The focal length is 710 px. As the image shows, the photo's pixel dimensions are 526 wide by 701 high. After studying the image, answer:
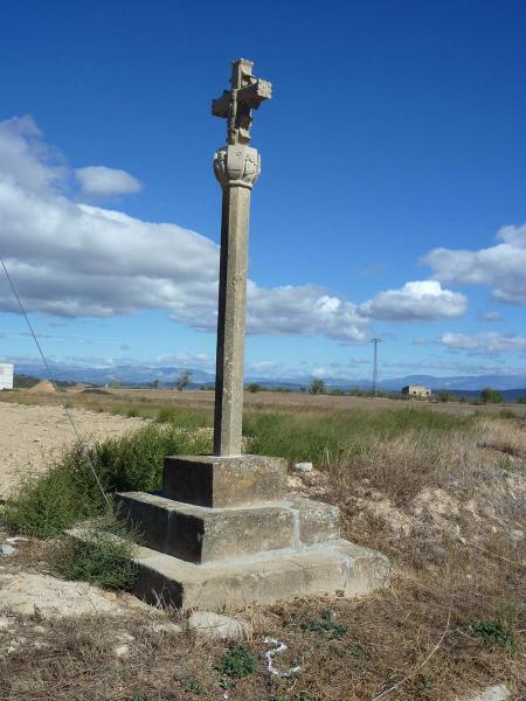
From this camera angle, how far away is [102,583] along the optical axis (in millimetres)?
5336

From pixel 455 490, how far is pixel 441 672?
5317mm

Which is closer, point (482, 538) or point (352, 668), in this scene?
point (352, 668)

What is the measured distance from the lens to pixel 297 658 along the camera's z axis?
427cm

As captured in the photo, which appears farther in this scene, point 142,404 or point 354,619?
point 142,404

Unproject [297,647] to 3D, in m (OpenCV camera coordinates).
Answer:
(0.22, 1.86, 4.42)

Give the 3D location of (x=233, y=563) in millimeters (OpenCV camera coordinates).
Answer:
(-228, 1632, 5414)

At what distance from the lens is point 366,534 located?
7816mm

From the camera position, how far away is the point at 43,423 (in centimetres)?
2358

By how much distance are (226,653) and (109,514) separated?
6.95 ft

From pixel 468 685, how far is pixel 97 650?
7.05 ft

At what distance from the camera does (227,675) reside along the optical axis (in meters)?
4.02

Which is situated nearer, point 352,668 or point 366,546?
point 352,668

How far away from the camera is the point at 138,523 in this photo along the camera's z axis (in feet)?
19.9

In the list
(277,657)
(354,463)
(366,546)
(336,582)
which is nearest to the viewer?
(277,657)

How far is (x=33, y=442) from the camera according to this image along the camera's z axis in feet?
54.2

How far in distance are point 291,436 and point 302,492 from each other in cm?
303

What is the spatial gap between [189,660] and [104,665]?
50 centimetres

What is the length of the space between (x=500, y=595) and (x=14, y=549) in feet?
13.2

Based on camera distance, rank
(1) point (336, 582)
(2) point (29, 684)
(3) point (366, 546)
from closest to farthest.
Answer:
(2) point (29, 684), (1) point (336, 582), (3) point (366, 546)

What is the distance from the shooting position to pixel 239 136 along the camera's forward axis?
6.49 meters

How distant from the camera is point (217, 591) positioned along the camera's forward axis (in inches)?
197

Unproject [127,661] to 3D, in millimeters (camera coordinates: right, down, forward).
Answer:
(-756, 1743, 3961)
